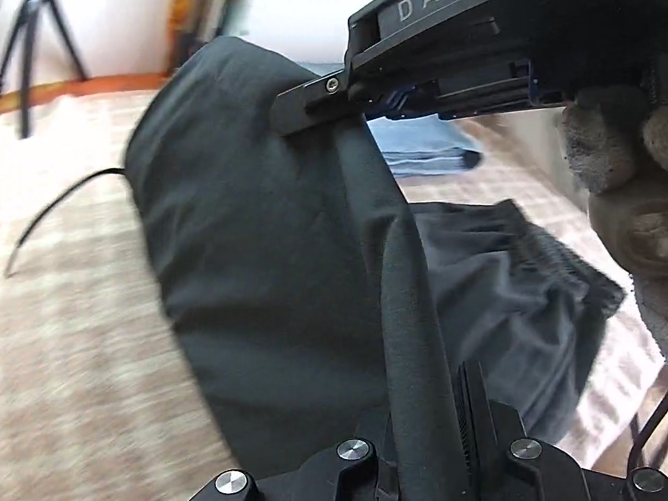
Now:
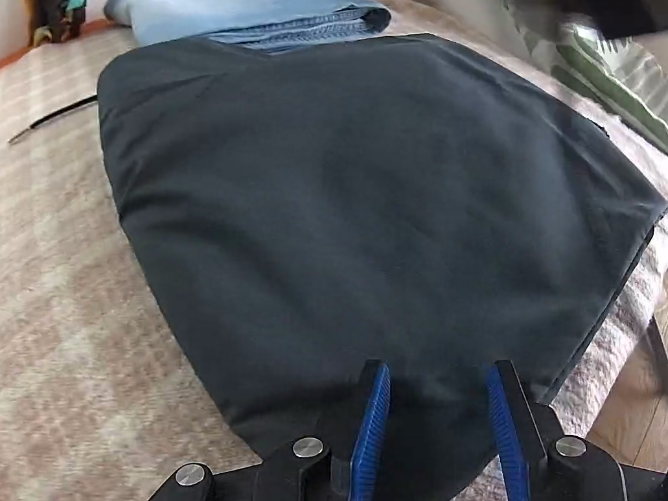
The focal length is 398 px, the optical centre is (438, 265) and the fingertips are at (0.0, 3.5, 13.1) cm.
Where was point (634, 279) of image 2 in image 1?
[610, 376]
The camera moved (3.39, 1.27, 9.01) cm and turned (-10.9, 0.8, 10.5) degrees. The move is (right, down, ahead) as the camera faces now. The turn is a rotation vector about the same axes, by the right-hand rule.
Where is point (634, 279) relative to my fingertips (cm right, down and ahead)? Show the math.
Match in image 1: (610, 376)
Lens distortion: too large to triangulate
Depth by eye: about 24.7 cm
Right of the camera: about 13.3 cm
Down from the camera: about 0.9 cm
From the fingertips = (right, down, depth) - fingertips = (13.3, 0.9, 24.7) - (0.0, 3.5, 13.1) = (13.3, -2.6, 11.6) cm
Would closing now pinch that exact spot? no
